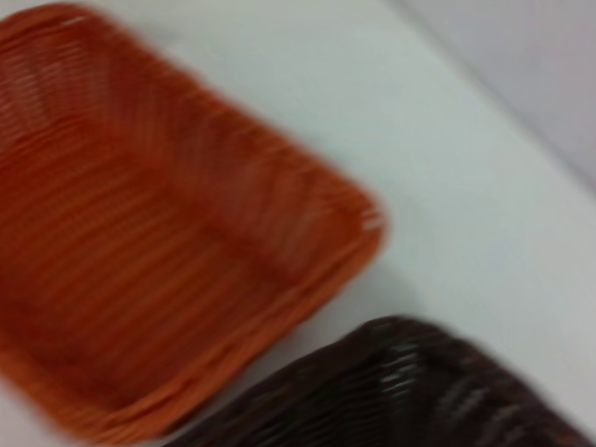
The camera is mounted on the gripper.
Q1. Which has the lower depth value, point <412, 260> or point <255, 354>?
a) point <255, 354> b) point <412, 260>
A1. a)

